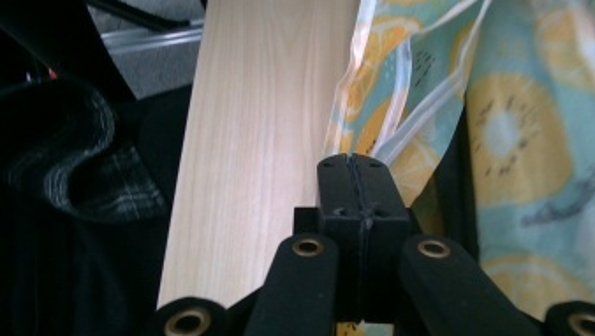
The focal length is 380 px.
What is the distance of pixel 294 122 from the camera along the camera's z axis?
0.754 ft

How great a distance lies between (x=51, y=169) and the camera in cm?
27.1

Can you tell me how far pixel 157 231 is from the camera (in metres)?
0.287

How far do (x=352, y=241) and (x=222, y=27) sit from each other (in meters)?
0.244

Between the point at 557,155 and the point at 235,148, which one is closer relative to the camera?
the point at 557,155

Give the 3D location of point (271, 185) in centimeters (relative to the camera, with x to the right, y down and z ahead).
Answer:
(-1.4, 1.0, 21.6)

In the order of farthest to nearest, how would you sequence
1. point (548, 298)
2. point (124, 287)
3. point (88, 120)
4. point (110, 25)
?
point (110, 25)
point (88, 120)
point (124, 287)
point (548, 298)

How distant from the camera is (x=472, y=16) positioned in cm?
19.5

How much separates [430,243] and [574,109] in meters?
0.168

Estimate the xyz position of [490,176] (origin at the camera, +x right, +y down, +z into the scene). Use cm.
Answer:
(9.6, 0.4, 18.6)

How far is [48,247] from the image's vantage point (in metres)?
0.270

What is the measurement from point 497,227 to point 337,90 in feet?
0.376

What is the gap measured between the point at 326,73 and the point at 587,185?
15.0cm

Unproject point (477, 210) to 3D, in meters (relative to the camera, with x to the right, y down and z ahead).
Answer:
(0.087, 0.020, 0.182)

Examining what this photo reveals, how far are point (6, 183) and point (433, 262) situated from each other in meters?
0.317

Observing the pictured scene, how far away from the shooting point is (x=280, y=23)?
0.266 m

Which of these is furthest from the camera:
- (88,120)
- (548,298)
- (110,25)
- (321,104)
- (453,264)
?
(110,25)

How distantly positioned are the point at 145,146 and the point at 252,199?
14.4 cm

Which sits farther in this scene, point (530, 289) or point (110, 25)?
point (110, 25)

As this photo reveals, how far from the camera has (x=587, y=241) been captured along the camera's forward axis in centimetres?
16.5

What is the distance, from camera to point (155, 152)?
0.312 metres

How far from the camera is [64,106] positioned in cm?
31.4
